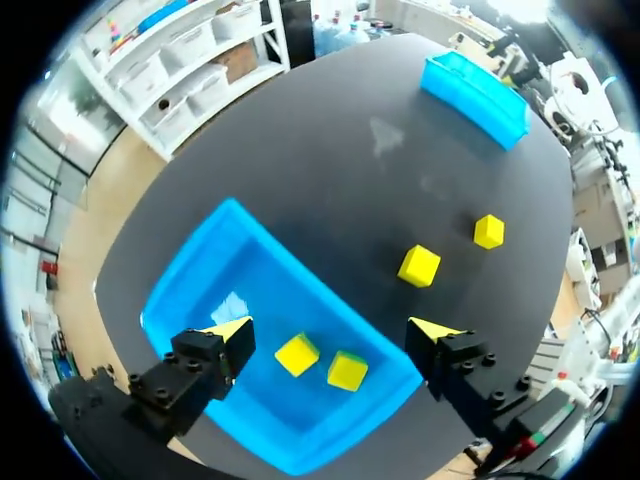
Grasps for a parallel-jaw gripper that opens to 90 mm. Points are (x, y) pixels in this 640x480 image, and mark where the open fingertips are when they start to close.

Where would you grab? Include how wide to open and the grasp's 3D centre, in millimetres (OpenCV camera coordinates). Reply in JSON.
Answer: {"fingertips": [[395, 257], [434, 278]], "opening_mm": 53, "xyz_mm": [94, 26, 215]}

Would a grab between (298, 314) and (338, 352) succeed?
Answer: No

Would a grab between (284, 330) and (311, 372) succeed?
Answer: Yes

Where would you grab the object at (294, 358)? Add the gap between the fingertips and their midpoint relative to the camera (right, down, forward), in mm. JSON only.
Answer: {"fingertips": [[280, 330], [320, 369]], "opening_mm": 58, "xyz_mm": [-30, 109, 196]}

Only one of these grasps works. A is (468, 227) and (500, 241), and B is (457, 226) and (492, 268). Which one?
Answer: A

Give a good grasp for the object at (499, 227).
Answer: [[468, 211], [501, 253]]

